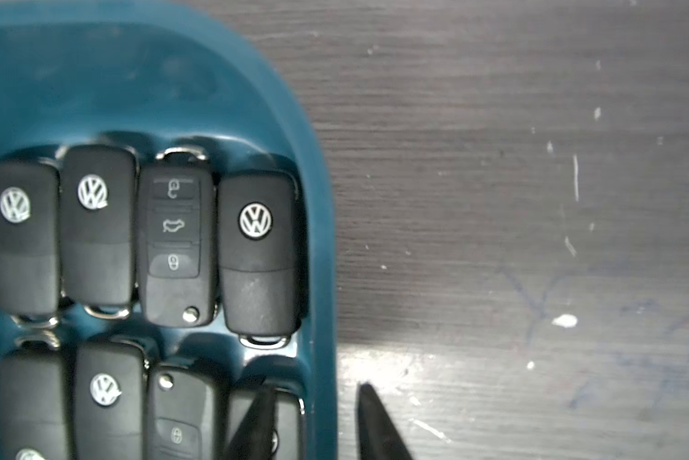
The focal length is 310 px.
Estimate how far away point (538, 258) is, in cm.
12.9
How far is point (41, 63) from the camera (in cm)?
8.9
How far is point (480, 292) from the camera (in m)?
0.132
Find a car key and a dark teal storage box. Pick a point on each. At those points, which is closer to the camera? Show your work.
Car key: pixel (97, 176), depth ~ 11.5 cm
Dark teal storage box: pixel (54, 71), depth ~ 9.2 cm
Compare the depths: 9.2 < 11.5
Closer: dark teal storage box
